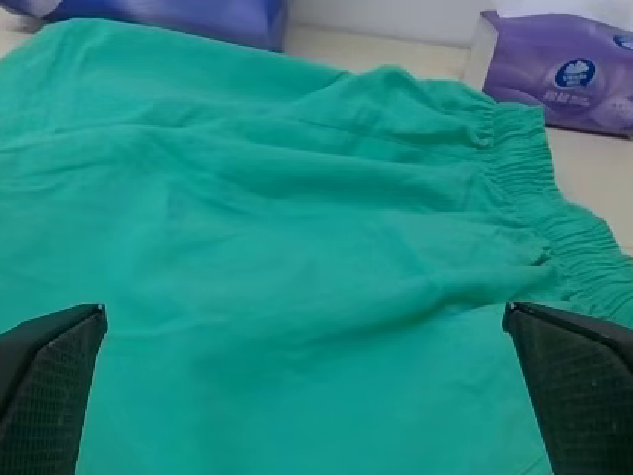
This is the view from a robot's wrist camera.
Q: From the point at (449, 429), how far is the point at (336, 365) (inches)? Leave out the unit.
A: 1.6
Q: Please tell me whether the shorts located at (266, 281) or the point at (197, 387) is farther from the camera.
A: shorts located at (266, 281)
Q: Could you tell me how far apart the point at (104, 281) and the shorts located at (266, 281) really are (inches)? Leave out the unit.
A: 2.4
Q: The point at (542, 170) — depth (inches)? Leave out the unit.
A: 13.4
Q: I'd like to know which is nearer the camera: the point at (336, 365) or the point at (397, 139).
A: point at (336, 365)
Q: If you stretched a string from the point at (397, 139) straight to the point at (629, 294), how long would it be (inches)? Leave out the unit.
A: 5.6
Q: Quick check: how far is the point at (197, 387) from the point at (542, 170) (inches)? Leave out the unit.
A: 9.3
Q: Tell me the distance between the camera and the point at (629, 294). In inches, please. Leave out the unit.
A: 10.2
